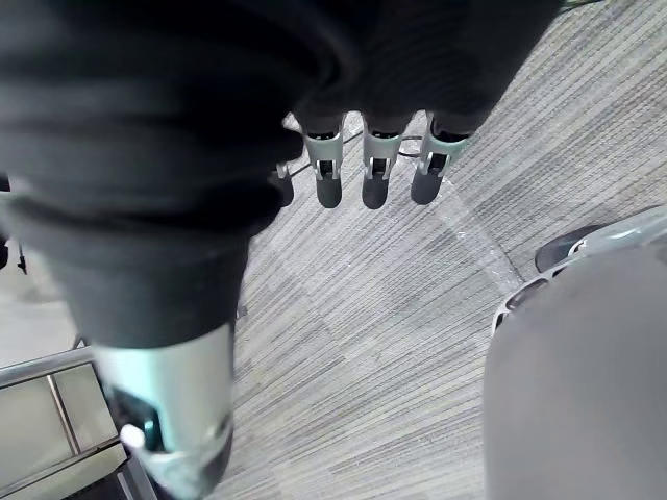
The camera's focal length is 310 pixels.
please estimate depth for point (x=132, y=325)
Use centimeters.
6 cm
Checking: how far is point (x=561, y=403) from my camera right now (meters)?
0.15 m
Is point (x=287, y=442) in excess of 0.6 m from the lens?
yes
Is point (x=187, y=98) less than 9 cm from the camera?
yes
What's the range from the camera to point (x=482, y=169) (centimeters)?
53 cm
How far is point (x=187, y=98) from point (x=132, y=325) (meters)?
0.04 m
